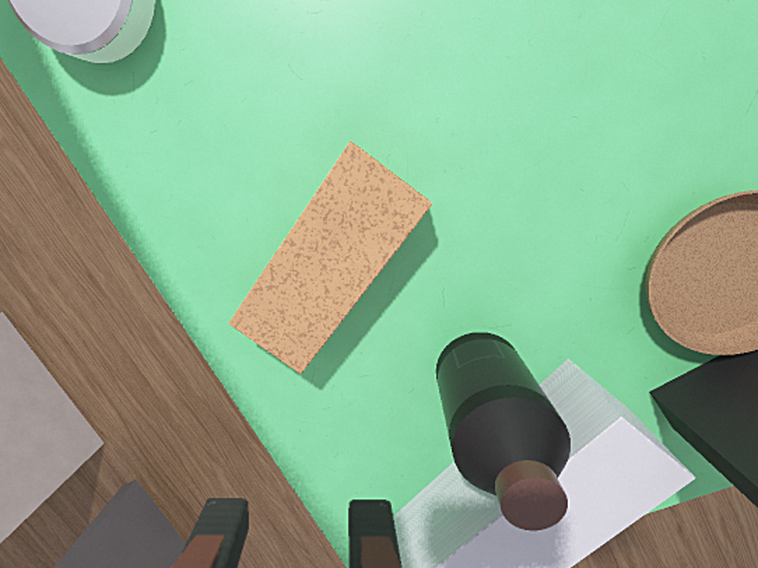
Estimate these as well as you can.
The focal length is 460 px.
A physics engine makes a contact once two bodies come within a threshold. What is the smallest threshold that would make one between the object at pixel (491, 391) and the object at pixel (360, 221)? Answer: 8.0 cm
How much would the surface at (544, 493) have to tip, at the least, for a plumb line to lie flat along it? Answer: 90°
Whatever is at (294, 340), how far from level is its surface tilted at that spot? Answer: 0°
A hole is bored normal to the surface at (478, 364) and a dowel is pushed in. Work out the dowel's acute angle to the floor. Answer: 0°
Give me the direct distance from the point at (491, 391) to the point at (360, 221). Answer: 12.6 cm
